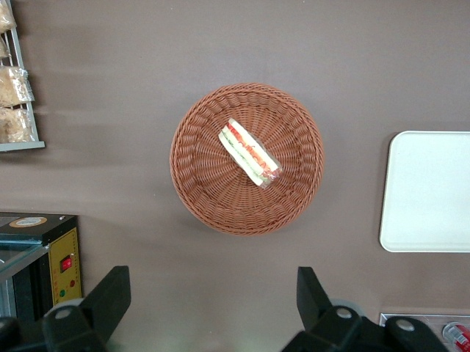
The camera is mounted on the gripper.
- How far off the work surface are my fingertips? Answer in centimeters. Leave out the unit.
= 44.5
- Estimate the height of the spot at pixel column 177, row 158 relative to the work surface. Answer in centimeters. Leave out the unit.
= 5.5
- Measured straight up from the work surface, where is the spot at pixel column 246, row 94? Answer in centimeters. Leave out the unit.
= 4.6
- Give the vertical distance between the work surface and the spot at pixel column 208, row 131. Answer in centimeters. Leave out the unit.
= 1.5
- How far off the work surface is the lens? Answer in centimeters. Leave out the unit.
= 59.6
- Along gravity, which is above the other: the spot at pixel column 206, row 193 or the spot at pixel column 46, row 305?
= spot at pixel column 46, row 305
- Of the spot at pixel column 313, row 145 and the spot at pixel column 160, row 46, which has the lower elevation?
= spot at pixel column 160, row 46
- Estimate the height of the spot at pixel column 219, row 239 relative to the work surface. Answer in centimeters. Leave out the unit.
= 0.0
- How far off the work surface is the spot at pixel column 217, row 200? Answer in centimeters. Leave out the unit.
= 1.7
